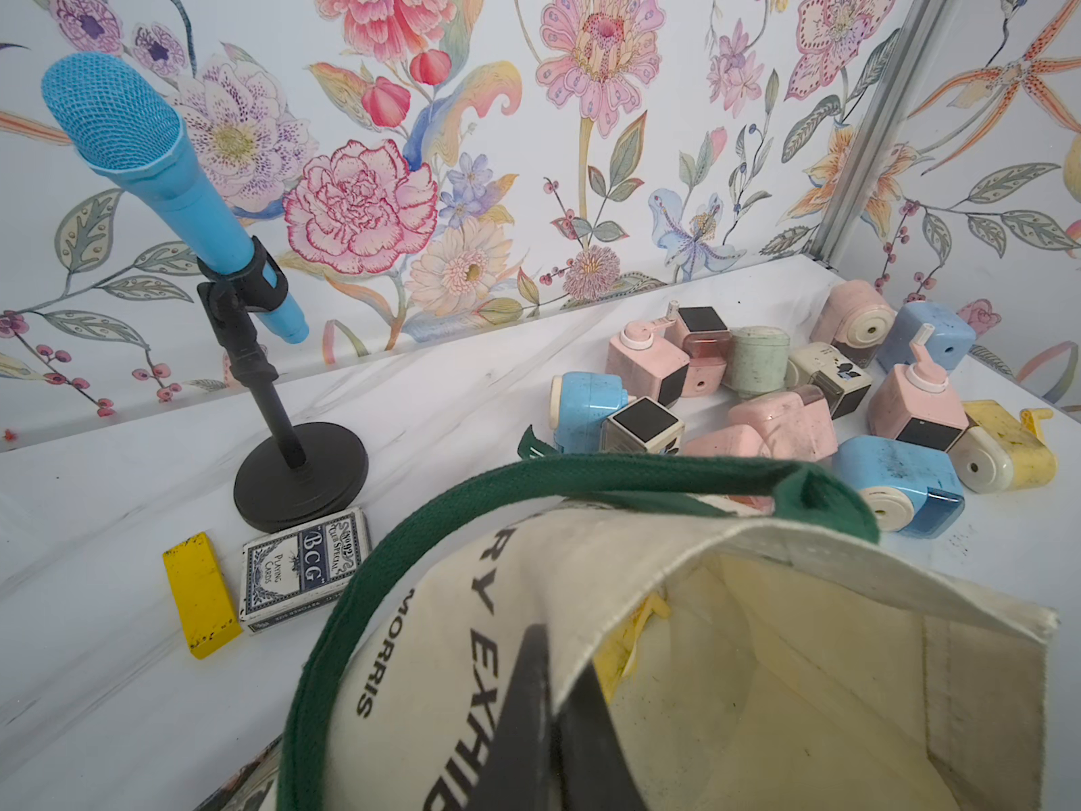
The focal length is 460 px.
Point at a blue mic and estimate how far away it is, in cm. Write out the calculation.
Location: (123, 128)
Edge pixels: (125, 189), (185, 130)
Size in the image = sqrt((185 - 125)**2 + (189 - 130)**2) = 84 px
Actual size ~ 4.1 cm
Depth = focal length * actual size / size in the image = 460 * 4.1 / 84 = 22.5 cm
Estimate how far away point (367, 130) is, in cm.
43.5
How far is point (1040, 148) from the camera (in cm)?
54.6
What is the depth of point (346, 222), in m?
0.474
